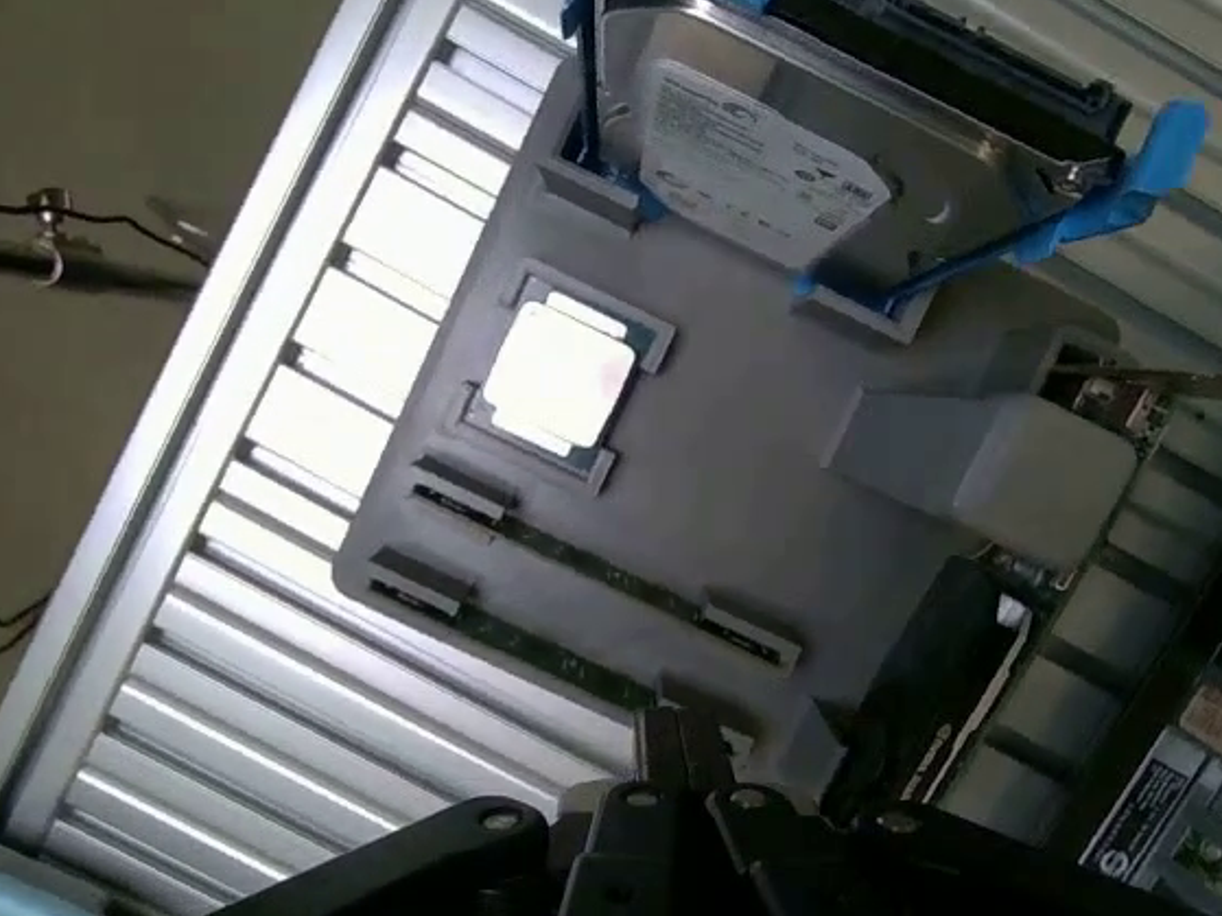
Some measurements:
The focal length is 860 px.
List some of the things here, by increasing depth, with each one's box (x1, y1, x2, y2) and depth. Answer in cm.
- light blue plastic object: [857, 101, 1209, 315], 13.8 cm
- gray plastic block: [826, 389, 1137, 571], 16.3 cm
- black plastic part: [822, 557, 1014, 820], 25.0 cm

